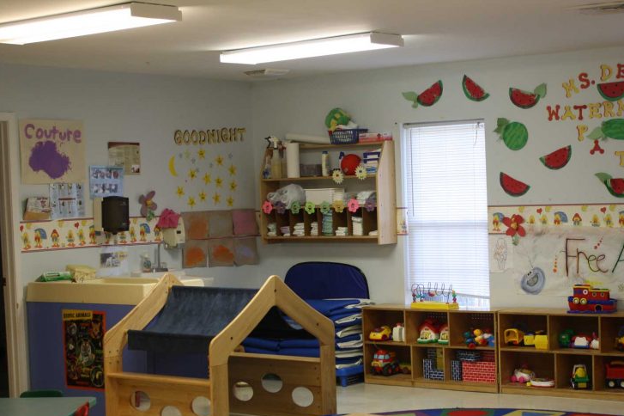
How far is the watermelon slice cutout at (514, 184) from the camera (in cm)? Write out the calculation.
Opposite edges: (499, 175), (529, 190)
Actual span ≈ 29.6 cm
Span in the image = √((529 − 499)² + (190 − 175)²) = 34 px
Focal length ≈ 1030 px
Depth = focal length × actual span / span in the image = 1030 × 29.6 / 34 = 896.7 cm
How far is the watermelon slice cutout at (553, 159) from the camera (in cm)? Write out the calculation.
Opposite edges: (540, 162), (571, 147)
Actual span ≈ 29.0 cm
Span in the image = √((571 − 540)² + (162 − 147)²) = 34 px
Depth = focal length × actual span / span in the image = 1030 × 29.0 / 34 = 878.5 cm
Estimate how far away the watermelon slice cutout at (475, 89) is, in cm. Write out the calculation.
Opposite edges: (462, 76), (487, 97)
Actual span ≈ 29.4 cm
Span in the image = √((487 − 462)² + (97 − 76)²) = 33 px
Depth = focal length × actual span / span in the image = 1030 × 29.4 / 33 = 917.6 cm
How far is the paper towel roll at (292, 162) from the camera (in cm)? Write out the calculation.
Opposite edges: (291, 141), (292, 178)
Actual span ≈ 35.4 cm
Span in the image = √((292 − 291)² + (178 − 141)²) = 37 px
Depth = focal length × actual span / span in the image = 1030 × 35.4 / 37 = 985.5 cm
